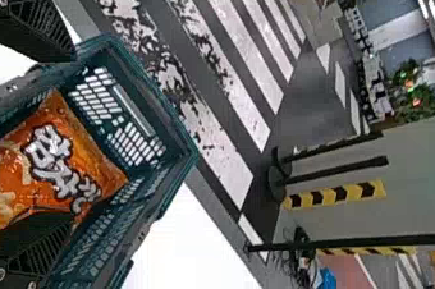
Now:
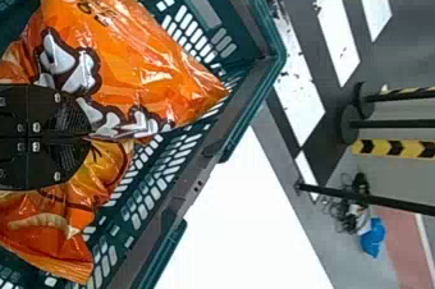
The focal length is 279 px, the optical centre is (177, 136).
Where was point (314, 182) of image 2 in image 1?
[260, 241]
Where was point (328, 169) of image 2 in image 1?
[270, 228]
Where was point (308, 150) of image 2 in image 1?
[248, 212]
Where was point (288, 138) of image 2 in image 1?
[227, 204]
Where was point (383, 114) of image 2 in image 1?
[299, 170]
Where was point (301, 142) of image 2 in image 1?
[239, 206]
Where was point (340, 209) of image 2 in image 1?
[291, 265]
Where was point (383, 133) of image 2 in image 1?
[304, 186]
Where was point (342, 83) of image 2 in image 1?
[261, 150]
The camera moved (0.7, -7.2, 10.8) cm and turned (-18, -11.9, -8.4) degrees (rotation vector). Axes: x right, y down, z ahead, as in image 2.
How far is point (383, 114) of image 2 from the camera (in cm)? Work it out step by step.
Same point in image 1: (299, 170)
Lens distortion: small
With the camera's turn undone = (299, 170) rotated by (18, 11.9, 8.4) degrees = (376, 105)
Shift in y = 105 - 114 = -9 px, too small to triangulate
Estimated depth ≈ 246.1 cm
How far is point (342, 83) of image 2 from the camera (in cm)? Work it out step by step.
Same point in image 1: (261, 150)
Lens distortion: small
With the camera's turn undone = (261, 150) rotated by (18, 11.9, 8.4) degrees = (337, 76)
Shift in y = 76 - 83 = -7 px, too small to triangulate
Estimated depth ≈ 218.5 cm
